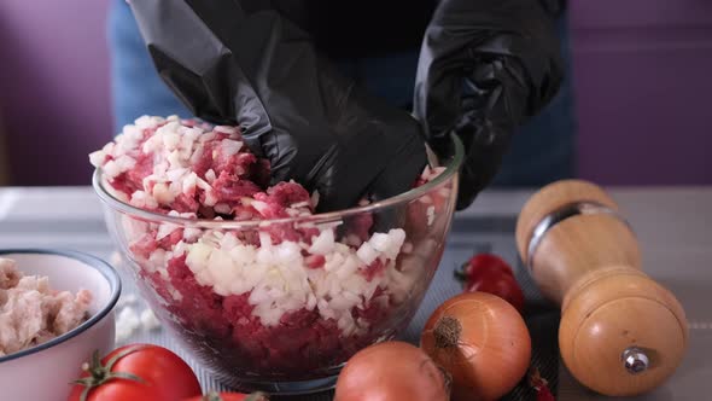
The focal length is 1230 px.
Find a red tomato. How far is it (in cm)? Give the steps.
Pixel: (499, 288)
Edges: (471, 280), (523, 297)
Apparent size = √((523 - 471)² + (297 - 280)²) = 55 px
True size ≈ 3.9 cm
Distance = focal length · true size / apparent size = 1230 · 3.9 / 55 = 87.2 cm
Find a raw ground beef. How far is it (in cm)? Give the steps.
Pixel: (255, 266)
Edges: (95, 152), (385, 336)
Apparent size = √((385 - 95)² + (336 - 152)²) = 343 px
True size ≈ 20.9 cm
Distance = focal length · true size / apparent size = 1230 · 20.9 / 343 = 74.9 cm
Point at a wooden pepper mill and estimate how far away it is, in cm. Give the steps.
Pixel: (601, 291)
Edges: (546, 187), (652, 388)
Apparent size = √((652 - 546)² + (388 - 187)²) = 227 px
True size ≈ 14.3 cm
Distance = focal length · true size / apparent size = 1230 · 14.3 / 227 = 77.5 cm
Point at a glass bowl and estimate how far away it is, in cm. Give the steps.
Pixel: (289, 280)
Edges: (144, 295), (437, 262)
Apparent size = √((437 - 144)² + (295 - 262)²) = 295 px
True size ≈ 17.9 cm
Distance = focal length · true size / apparent size = 1230 · 17.9 / 295 = 74.6 cm
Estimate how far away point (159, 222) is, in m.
0.732
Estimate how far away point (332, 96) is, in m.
0.789
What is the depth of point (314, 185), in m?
0.782
